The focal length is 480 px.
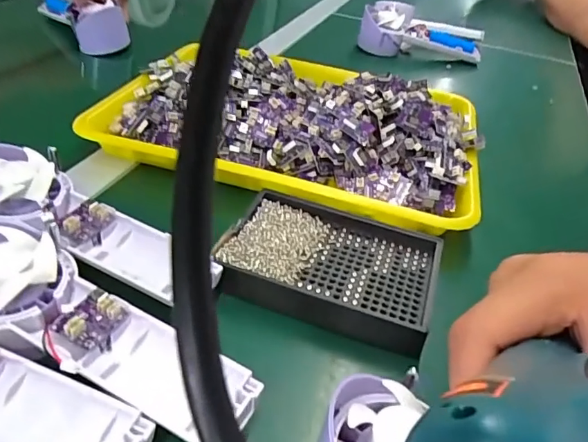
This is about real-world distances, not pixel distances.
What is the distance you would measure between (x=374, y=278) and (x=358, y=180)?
3.98 inches

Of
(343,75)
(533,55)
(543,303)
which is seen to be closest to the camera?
(543,303)

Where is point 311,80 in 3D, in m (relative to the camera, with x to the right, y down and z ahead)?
(0.020, -0.157, 0.541)

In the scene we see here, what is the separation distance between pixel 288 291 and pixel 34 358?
135mm

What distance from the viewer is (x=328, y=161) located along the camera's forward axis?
40.5cm

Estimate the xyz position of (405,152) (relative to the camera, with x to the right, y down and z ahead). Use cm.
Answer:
(10.1, -6.2, 43.9)

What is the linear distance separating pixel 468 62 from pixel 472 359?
1.984 ft

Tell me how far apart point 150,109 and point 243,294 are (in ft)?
0.72

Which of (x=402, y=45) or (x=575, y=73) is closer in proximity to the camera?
(x=402, y=45)

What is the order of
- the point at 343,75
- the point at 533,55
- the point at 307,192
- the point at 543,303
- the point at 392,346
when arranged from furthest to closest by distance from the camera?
the point at 533,55
the point at 343,75
the point at 307,192
the point at 392,346
the point at 543,303

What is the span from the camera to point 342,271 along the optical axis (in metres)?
0.32

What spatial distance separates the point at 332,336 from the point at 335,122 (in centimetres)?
20.8

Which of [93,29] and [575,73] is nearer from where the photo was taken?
[93,29]

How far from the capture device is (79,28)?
1.929ft

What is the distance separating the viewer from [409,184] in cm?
39.9

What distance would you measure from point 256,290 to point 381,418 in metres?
0.12

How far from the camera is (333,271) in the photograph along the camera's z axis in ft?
1.03

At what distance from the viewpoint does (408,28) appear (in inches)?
26.91

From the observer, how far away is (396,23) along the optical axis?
677 millimetres

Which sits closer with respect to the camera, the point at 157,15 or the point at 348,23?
the point at 348,23

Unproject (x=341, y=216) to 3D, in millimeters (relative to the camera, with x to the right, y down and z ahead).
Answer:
(35, -3, 354)

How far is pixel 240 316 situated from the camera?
31.1cm

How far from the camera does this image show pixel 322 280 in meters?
0.31
